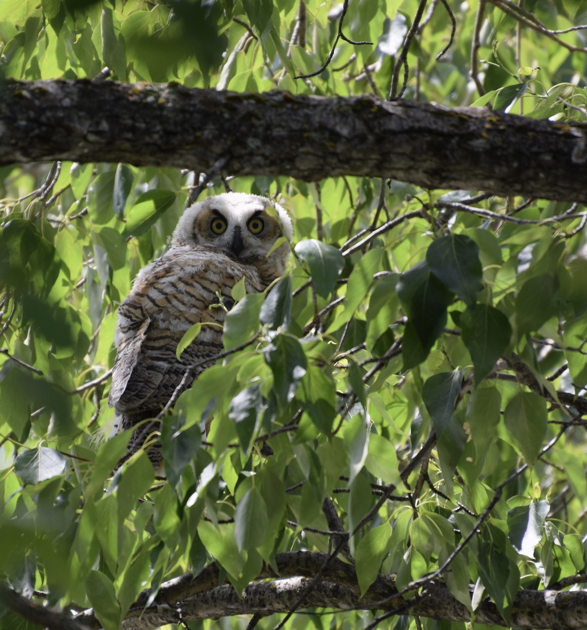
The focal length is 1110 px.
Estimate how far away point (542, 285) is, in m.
1.027
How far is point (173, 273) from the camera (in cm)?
168.3
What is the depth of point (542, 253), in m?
1.045
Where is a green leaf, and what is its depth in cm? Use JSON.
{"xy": [422, 311], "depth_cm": 101.2}
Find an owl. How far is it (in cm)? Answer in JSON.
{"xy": [189, 302], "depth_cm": 162.2}
